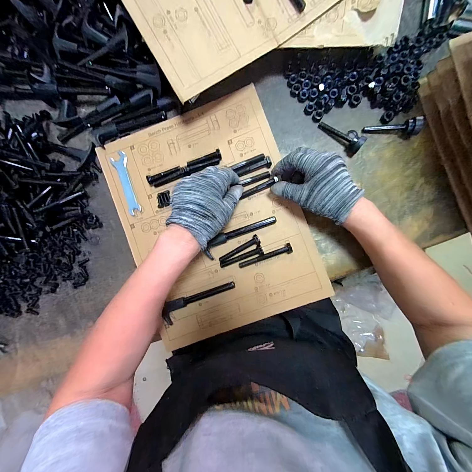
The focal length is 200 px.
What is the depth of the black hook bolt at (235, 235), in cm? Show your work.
Edge pixels: (206, 255), (272, 216)
Physical size parallel to the image plane ≈ 13.0 cm
Apparent size = √((272 − 206)² + (255 − 216)²) = 77 px
Depth = focal length × physical size ÷ apparent size = 200 × 13.0 ÷ 77 = 33.8 cm
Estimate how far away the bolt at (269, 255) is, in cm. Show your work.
Edge pixels: (240, 268), (291, 246)
Physical size parallel to the image plane ≈ 9.2 cm
Apparent size = √((291 − 240)² + (268 − 246)²) = 56 px
Depth = focal length × physical size ÷ apparent size = 200 × 9.2 ÷ 56 = 32.9 cm
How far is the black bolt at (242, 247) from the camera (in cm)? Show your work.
Edge pixels: (220, 262), (258, 238)
Physical size parallel to the image plane ≈ 7.6 cm
Apparent size = √((258 − 220)² + (262 − 238)²) = 45 px
Depth = focal length × physical size ÷ apparent size = 200 × 7.6 ÷ 45 = 33.8 cm
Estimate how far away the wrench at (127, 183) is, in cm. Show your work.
Edge pixels: (118, 151), (140, 211)
Physical size parallel to the image plane ≈ 11.1 cm
Apparent size = √((140 − 118)² + (211 − 151)²) = 64 px
Depth = focal length × physical size ÷ apparent size = 200 × 11.1 ÷ 64 = 34.7 cm
